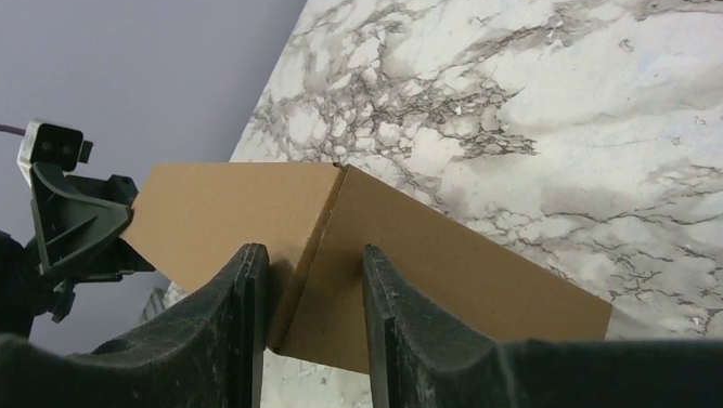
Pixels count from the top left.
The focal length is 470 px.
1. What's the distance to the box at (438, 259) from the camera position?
I'd estimate 0.164 metres.
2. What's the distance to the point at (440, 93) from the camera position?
I'd estimate 0.387 metres.
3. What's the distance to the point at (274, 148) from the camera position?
I'd estimate 0.602 metres.
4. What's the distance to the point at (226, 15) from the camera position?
I'd estimate 0.763 metres.
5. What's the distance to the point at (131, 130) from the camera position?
I'd estimate 0.729 metres.
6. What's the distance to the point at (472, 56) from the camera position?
I'd estimate 0.372 metres.
